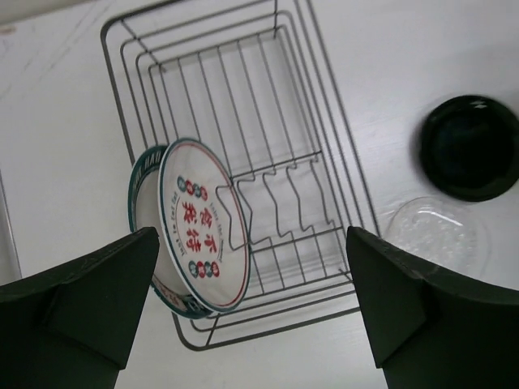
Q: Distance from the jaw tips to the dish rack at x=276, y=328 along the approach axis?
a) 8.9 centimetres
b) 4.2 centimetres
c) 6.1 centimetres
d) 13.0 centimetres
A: c
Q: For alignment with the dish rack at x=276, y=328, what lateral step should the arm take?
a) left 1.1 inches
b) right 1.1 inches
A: b
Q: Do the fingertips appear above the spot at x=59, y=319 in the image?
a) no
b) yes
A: b
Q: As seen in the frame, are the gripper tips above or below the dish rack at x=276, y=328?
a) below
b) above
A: b
